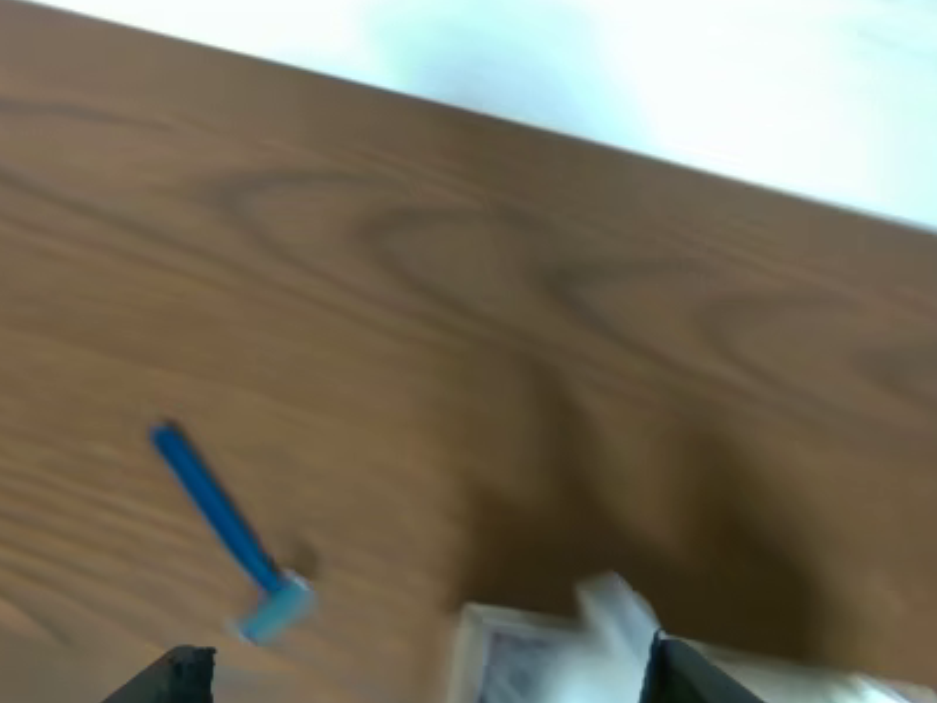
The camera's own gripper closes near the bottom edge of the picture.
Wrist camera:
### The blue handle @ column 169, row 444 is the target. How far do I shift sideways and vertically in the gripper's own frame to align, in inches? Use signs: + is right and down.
(-4.9, 4.4)

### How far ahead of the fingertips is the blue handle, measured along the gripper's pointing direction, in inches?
10.6

